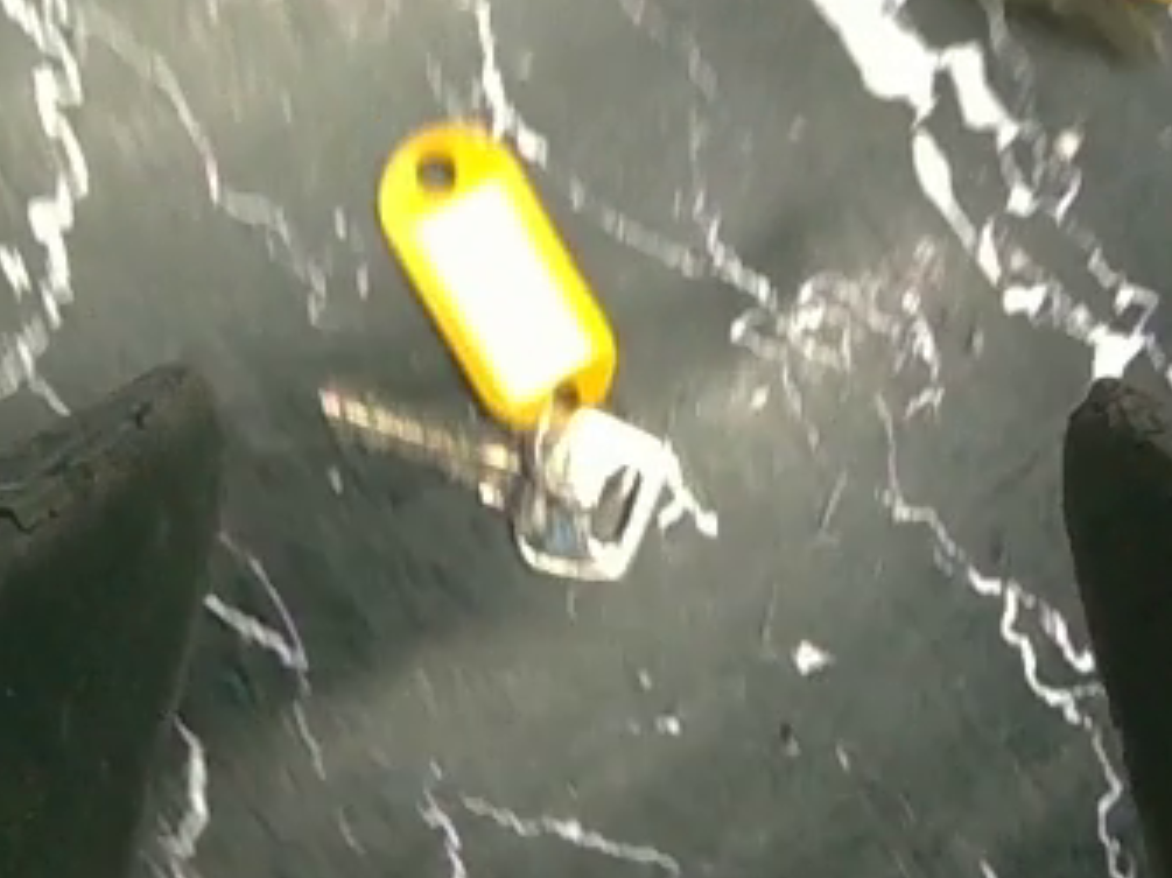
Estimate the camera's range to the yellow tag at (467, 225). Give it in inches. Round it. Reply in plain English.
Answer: From the viewpoint of this photo, the yellow tag at (467, 225) is 9 in away.
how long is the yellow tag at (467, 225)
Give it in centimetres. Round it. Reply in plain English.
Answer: The object referred to as the yellow tag at (467, 225) is roughly 5 cm long.
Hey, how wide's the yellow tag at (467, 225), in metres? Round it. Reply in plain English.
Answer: The real width of the yellow tag at (467, 225) is roughly 0.02 m.
